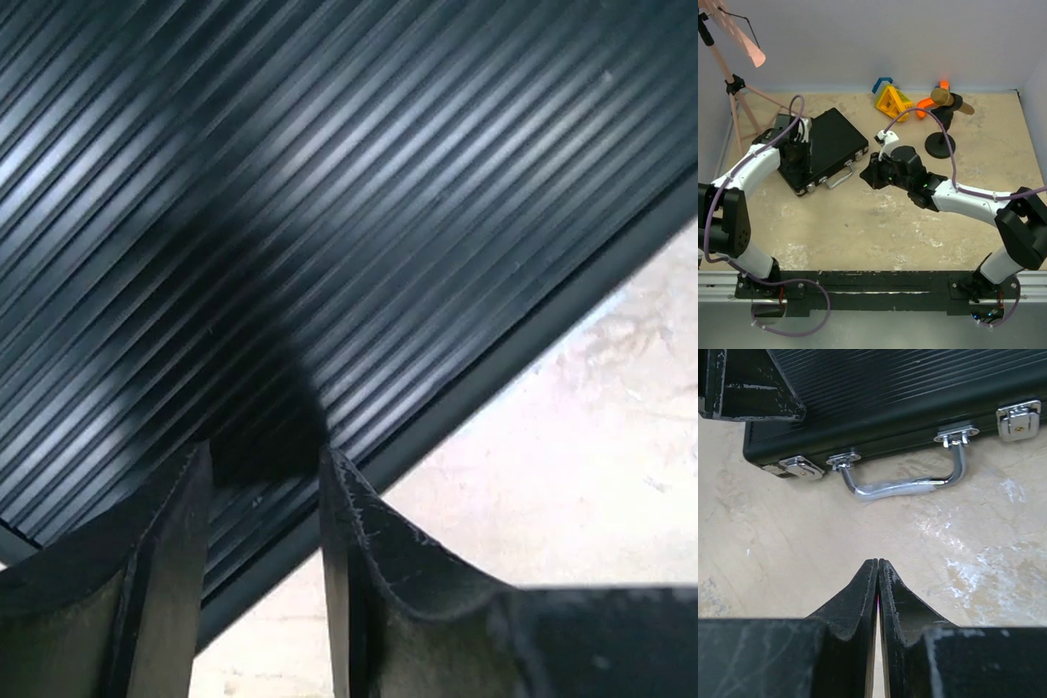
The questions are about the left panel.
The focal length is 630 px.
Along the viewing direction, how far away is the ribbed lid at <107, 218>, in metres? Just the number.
0.131
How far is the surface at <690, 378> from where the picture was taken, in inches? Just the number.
9.8
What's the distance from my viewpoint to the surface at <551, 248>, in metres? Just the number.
0.150
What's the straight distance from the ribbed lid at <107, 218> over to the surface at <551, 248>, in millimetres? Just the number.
101
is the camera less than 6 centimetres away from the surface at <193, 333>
No.
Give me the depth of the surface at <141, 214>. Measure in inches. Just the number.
5.2
